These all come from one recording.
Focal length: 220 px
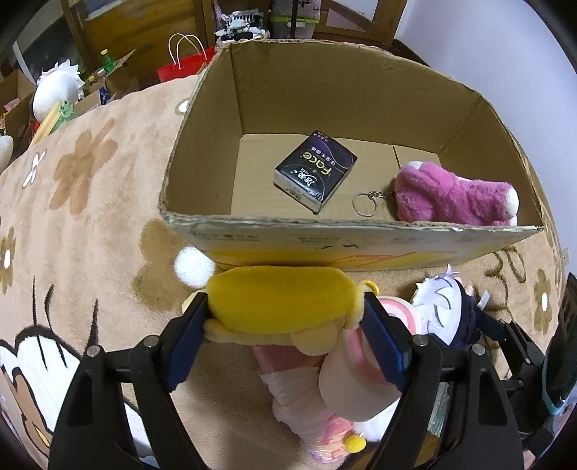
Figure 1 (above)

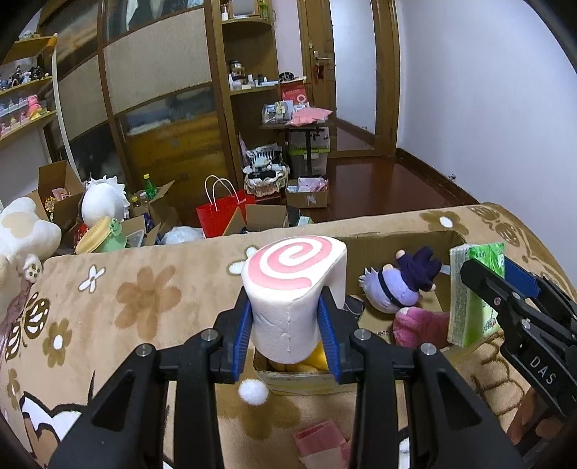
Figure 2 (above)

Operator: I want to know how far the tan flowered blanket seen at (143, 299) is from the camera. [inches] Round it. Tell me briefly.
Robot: Depth: 13 inches.
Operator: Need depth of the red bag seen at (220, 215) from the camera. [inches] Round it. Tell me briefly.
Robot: I'd estimate 32 inches.
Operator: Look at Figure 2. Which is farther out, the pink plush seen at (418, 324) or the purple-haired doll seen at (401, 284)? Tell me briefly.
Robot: The purple-haired doll.
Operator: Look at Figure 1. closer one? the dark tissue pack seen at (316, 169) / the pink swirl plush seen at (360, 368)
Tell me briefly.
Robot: Pretty sure it's the pink swirl plush.
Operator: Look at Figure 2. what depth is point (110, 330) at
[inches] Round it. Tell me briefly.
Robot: I'd say 10 inches.
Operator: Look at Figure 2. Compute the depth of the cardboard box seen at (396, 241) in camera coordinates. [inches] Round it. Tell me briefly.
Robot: Roughly 9 inches from the viewpoint.
